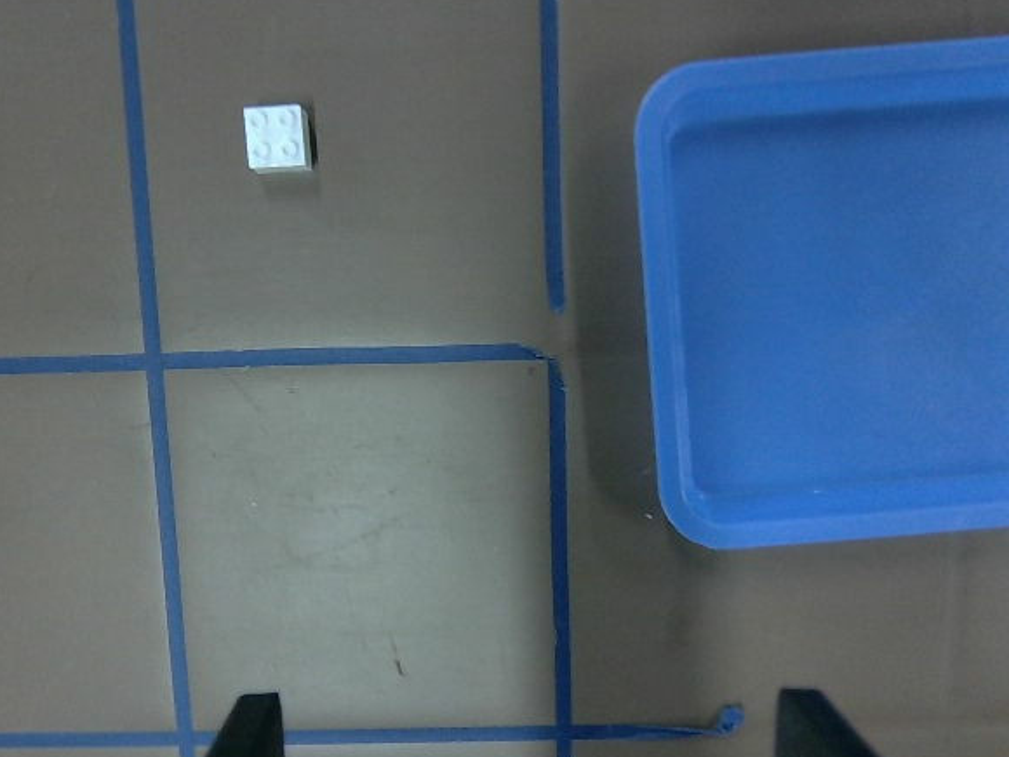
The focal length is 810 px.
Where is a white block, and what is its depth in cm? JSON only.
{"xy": [279, 136], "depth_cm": 45.1}
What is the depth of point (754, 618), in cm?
50.0
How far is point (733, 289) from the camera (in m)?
0.472
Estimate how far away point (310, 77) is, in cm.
46.4
